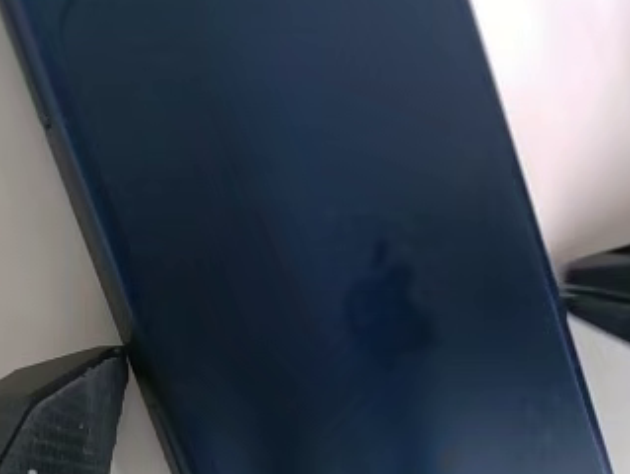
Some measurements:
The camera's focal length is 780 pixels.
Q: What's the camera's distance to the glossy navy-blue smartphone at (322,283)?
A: approximately 4.2 inches
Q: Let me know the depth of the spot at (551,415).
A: approximately 5.0 inches
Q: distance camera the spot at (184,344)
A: approximately 3.7 inches
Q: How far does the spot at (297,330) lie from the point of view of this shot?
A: approximately 4.0 inches
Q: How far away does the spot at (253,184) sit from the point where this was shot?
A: approximately 4.0 inches
